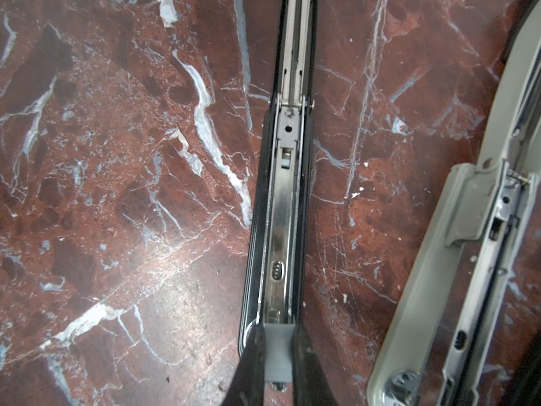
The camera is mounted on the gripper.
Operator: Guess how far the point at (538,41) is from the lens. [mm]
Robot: 128mm.
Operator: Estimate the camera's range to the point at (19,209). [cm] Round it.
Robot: 16cm.
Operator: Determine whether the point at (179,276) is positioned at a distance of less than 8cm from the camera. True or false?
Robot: False.
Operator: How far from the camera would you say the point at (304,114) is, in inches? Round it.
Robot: 5in.
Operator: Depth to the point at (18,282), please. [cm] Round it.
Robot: 15cm.
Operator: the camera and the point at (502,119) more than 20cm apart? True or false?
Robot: False.
